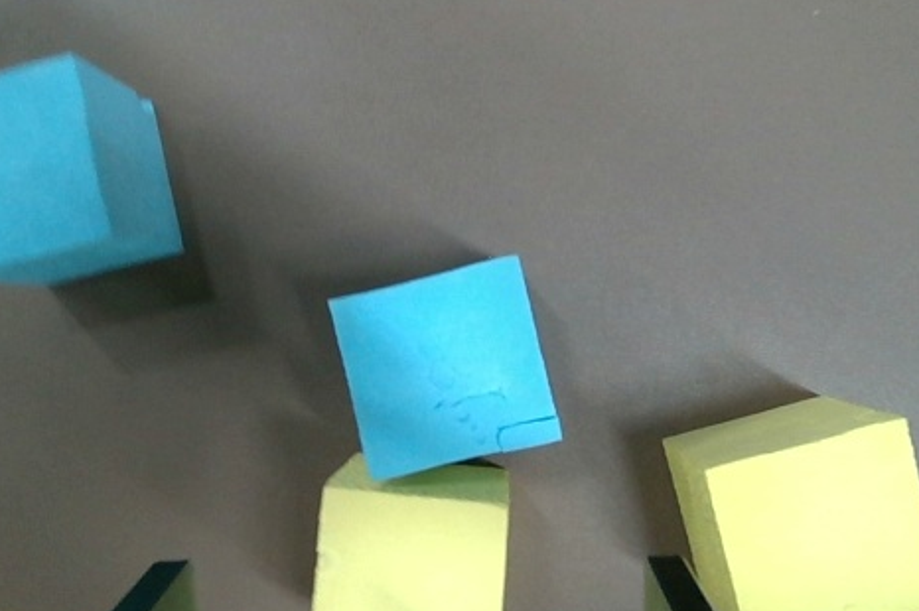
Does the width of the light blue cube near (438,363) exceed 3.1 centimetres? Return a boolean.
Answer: true
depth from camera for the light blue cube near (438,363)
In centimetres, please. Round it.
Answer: 24
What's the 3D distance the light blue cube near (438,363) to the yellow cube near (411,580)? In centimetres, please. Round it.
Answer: 7
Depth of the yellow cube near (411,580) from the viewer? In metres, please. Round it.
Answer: 0.24
